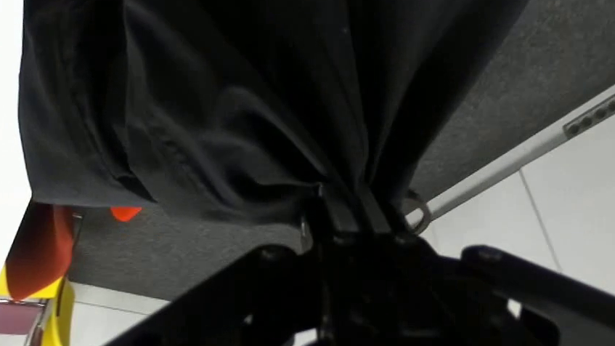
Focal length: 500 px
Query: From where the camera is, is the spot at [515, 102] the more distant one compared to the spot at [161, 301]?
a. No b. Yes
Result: a.
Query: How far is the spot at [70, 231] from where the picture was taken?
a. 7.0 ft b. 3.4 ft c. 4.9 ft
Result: b.
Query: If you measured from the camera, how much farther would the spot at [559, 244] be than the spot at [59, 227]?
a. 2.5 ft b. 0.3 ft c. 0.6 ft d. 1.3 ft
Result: a.
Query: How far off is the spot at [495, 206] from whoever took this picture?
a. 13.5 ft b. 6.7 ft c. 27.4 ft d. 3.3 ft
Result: b.
